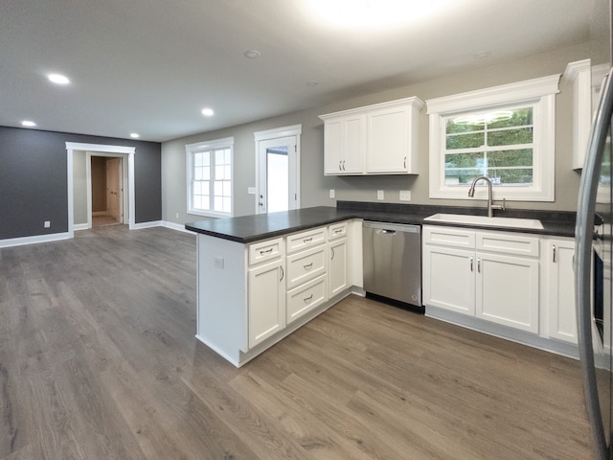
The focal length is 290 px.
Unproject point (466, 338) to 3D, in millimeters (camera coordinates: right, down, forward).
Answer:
(1295, 878, 2375)

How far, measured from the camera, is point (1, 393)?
5.57ft

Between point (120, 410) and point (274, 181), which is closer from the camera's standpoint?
point (120, 410)

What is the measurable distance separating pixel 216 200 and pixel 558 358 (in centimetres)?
597

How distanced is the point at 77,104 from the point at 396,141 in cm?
442

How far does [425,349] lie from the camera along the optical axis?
2215mm

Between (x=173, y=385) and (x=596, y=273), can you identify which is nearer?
(x=596, y=273)

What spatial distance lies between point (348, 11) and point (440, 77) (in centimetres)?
159

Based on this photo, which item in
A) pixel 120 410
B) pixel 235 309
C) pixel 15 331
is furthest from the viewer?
pixel 15 331

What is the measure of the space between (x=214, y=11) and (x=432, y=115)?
2.31 meters

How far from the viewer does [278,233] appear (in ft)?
6.93

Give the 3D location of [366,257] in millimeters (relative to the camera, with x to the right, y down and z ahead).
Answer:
(631, 288, 3104)

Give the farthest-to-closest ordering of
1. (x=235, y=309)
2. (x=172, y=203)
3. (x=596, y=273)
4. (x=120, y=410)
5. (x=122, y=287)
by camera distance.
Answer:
1. (x=172, y=203)
2. (x=122, y=287)
3. (x=235, y=309)
4. (x=120, y=410)
5. (x=596, y=273)

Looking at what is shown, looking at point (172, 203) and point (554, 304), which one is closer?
point (554, 304)

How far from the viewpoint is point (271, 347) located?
7.39ft

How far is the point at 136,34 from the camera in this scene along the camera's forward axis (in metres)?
2.30

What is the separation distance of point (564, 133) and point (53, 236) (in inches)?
338

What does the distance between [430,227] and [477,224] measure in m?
0.37

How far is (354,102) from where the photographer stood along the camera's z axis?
3887 mm

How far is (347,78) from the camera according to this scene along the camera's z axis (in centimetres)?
320

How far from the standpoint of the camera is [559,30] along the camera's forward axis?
225 cm

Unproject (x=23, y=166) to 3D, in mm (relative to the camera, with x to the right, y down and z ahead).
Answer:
(-5625, -1266, 5848)

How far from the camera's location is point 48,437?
1.41m
